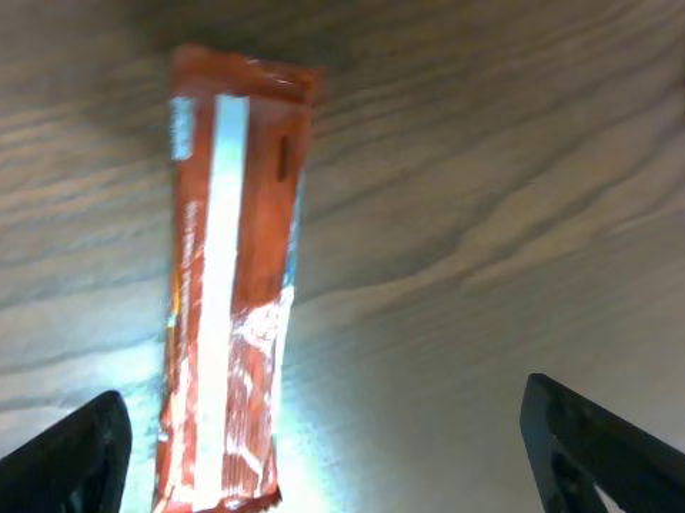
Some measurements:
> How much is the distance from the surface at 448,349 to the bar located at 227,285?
roughly 11.1 centimeters
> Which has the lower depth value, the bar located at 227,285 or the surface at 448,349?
the bar located at 227,285
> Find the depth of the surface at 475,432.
roughly 22.6 centimeters
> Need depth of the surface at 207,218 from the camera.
roughly 14.0 centimeters
